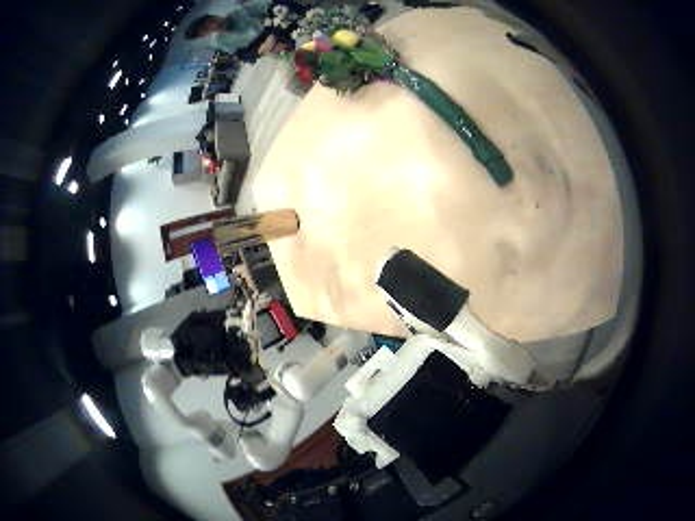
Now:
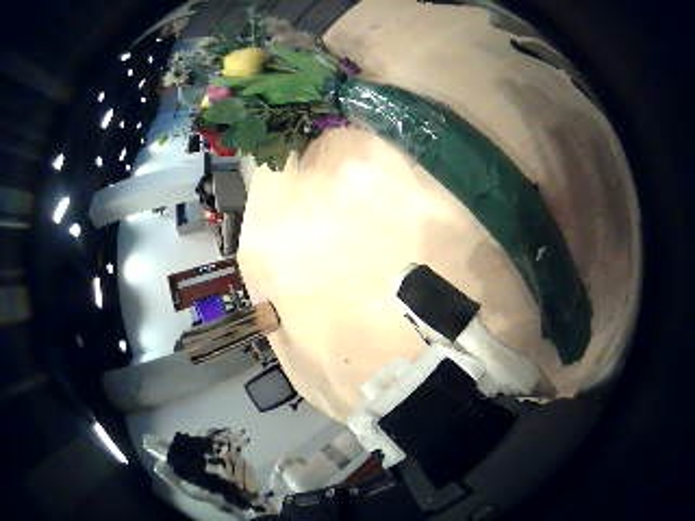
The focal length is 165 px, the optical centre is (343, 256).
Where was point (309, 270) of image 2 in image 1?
[347, 161]
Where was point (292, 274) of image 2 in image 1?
[328, 170]
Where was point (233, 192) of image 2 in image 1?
[234, 141]
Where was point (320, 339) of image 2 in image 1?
[344, 218]
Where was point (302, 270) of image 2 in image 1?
[340, 163]
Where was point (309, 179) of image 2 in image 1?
[358, 105]
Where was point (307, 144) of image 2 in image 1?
[359, 87]
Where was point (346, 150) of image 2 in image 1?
[386, 93]
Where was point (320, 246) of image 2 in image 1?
[360, 143]
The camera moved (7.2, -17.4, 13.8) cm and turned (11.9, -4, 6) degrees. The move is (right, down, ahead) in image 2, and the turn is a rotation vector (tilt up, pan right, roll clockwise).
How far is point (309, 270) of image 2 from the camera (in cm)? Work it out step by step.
Match in image 1: (347, 161)
Lens distortion: too large to triangulate
Estimated depth ~ 26.6 cm
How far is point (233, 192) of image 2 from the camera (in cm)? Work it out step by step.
Match in image 1: (234, 141)
Lens distortion: too large to triangulate
Estimated depth ~ 237.2 cm
